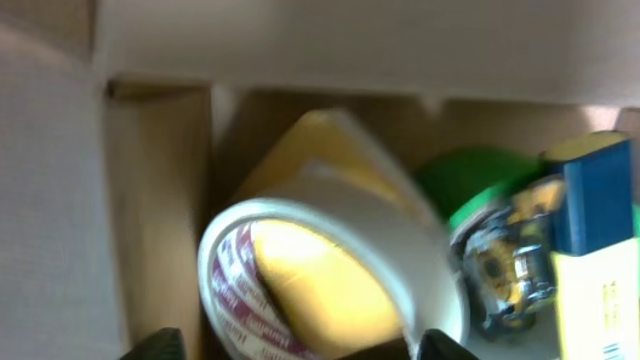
> Is the green roll at x=467, y=187 lost if only the right half of the frame is kept?
no
> Suppose the blue-and-yellow pack at x=600, y=272 stays put and the green roll at x=467, y=187 is blown away from it. Would the green roll at x=467, y=187 drift to the right in the photo?
no
> With image rows numbered from the top starting at zero, is the row number of the green roll at x=467, y=187 smaller than that of the blue-and-yellow pack at x=600, y=272?
yes
